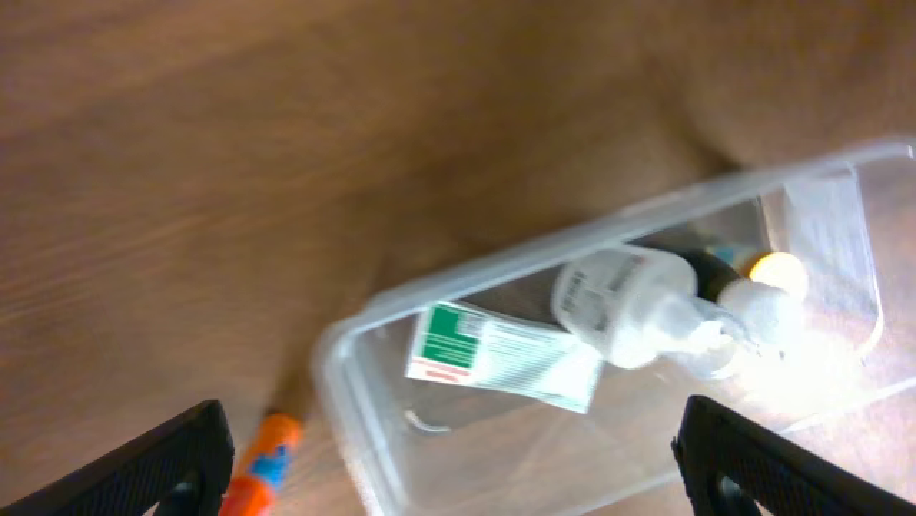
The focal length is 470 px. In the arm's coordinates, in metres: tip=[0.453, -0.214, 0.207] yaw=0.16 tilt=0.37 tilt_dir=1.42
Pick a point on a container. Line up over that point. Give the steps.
Container: at (455, 450)
Going straight down, the gripper lands at: (420, 277)
Gap right in the picture ≈ 0.026 m
Gap up in the picture ≈ -0.124 m
Picture right, in the arm's axes = (cos(yaw), sin(yaw)) = (cos(0.16), sin(0.16)) = (0.987, 0.159)
Picture up, in the arm's axes = (-sin(yaw), cos(yaw)) = (-0.159, 0.987)
Move = gap right × picture right + gap up × picture up = 0.026 × (0.987, 0.159) + (-0.124) × (-0.159, 0.987) = (0.045, -0.118) m
New position = tip + move = (0.453, -0.214) + (0.045, -0.118) = (0.498, -0.332) m
Length of the move = √(0.045² + (-0.118)²) = 0.126 m
Lined up to begin with (within 0.02 m)? 0.126 ≥ 0.02, so no
